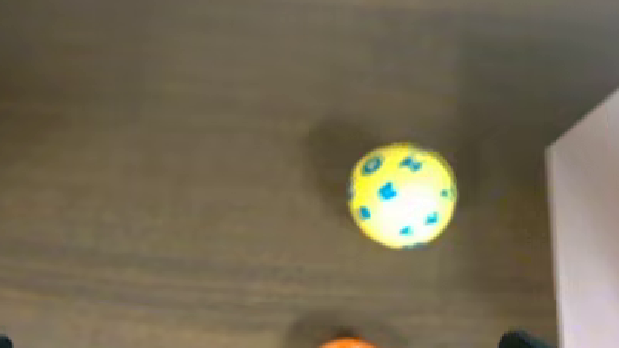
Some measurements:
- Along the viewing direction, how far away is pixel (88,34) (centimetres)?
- It's about 41.3 cm away.
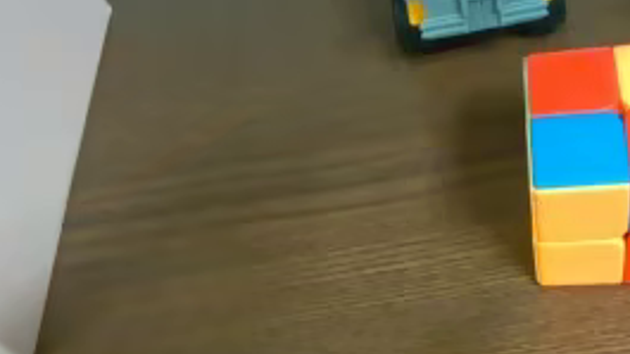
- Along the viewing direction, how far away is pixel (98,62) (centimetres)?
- It's about 35.8 cm away.
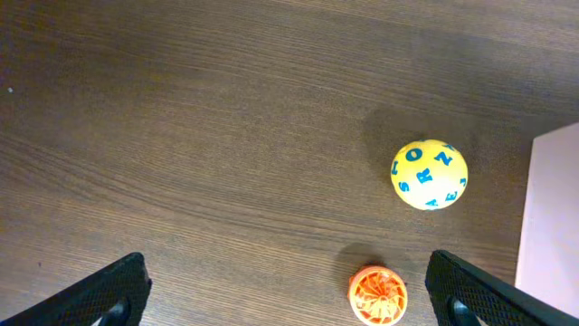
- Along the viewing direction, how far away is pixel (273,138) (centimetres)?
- It's about 32.4 cm away.
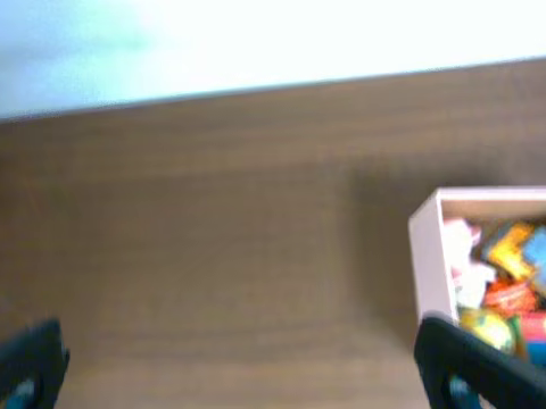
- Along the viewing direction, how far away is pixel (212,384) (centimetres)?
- It's about 45.7 cm away.
